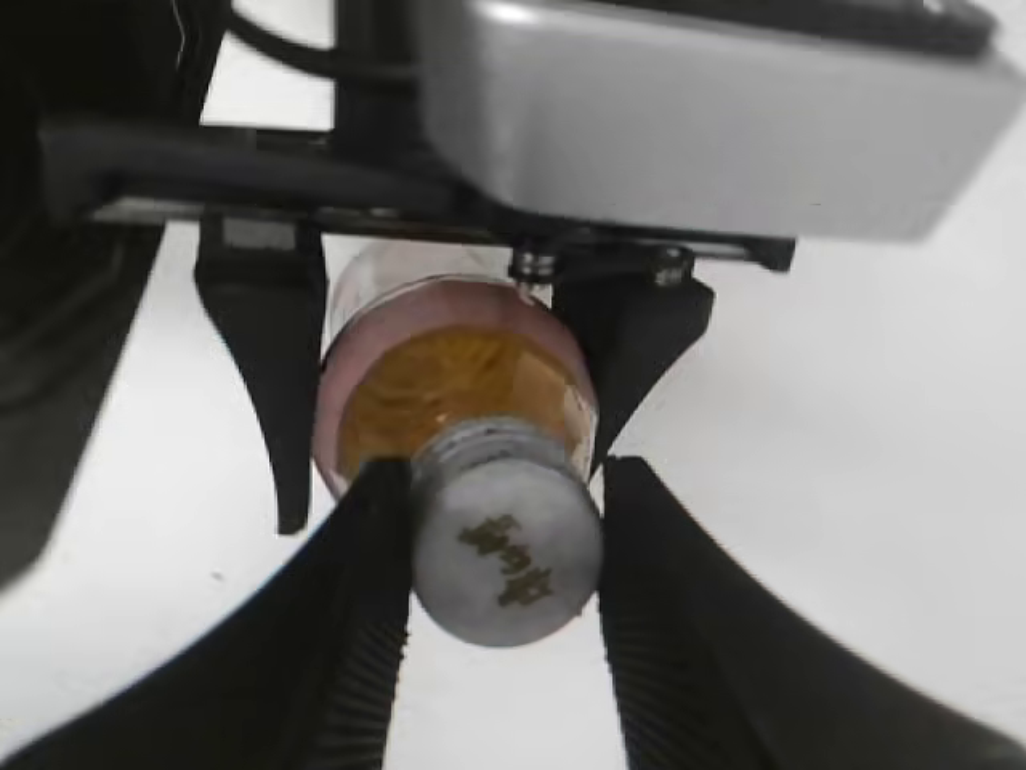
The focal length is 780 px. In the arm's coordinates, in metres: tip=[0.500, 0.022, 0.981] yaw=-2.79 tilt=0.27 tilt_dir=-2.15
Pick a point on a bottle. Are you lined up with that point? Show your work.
Bottle: pixel (435, 393)
Going straight down, the gripper lands at: (509, 520)
Offset right in the picture ≈ -0.007 m
Offset up in the picture ≈ 0.011 m
Picture right, in the arm's axes = (cos(yaw), sin(yaw)) = (cos(-2.79), sin(-2.79)) = (-0.939, -0.344)
Picture up, in the arm's axes = (-sin(yaw), cos(yaw)) = (0.344, -0.939)
Move = offset right · picture right + offset up · picture up = -0.007 · (-0.939, -0.344) + 0.011 · (0.344, -0.939) = (0.010, -0.008) m
New position = tip + move = (0.500, 0.022) + (0.010, -0.008) = (0.510, 0.014) m
Length of the move = √(0.010² + (-0.008)²) = 0.013 m
Lined up (within 0.02 m)? 0.013 < 0.02, so yes
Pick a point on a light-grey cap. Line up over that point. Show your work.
Light-grey cap: pixel (505, 551)
Going straight down, the gripper lands at: (509, 520)
Offset right in the picture ≈ -0.003 m
Offset up in the picture ≈ 0.002 m
Picture right, in the arm's axes = (cos(yaw), sin(yaw)) = (cos(-2.79), sin(-2.79)) = (-0.939, -0.344)
Picture up, in the arm's axes = (-sin(yaw), cos(yaw)) = (0.344, -0.939)
Move = offset right · picture right + offset up · picture up = -0.003 · (-0.939, -0.344) + 0.002 · (0.344, -0.939) = (0.004, -0.001) m
New position = tip + move = (0.500, 0.022) + (0.004, -0.001) = (0.504, 0.021) m
Length of the move = √(0.004² + (-0.001)²) = 0.004 m
Already lined up (within 0.02 m)? 0.004 < 0.02, so yes
